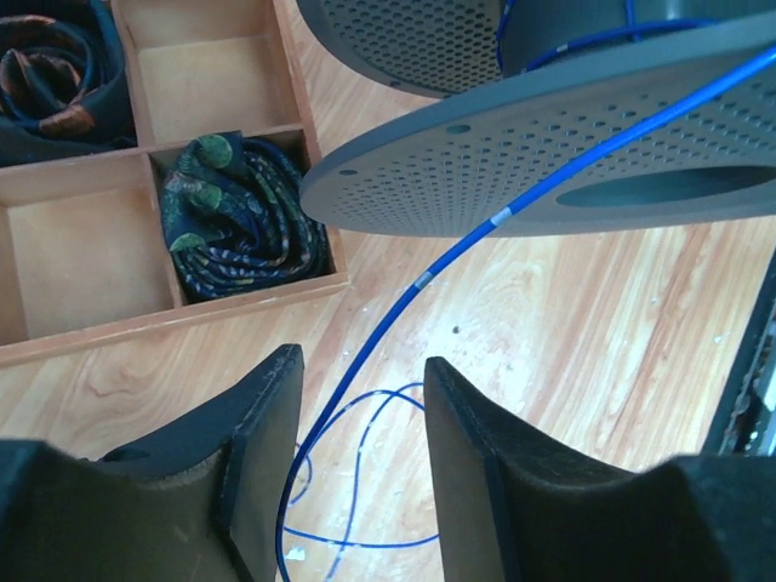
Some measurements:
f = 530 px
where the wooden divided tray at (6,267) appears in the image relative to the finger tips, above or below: above
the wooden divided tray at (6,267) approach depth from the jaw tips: 10.2 centimetres
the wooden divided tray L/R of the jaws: left
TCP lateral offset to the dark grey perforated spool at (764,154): right 7.8 centimetres
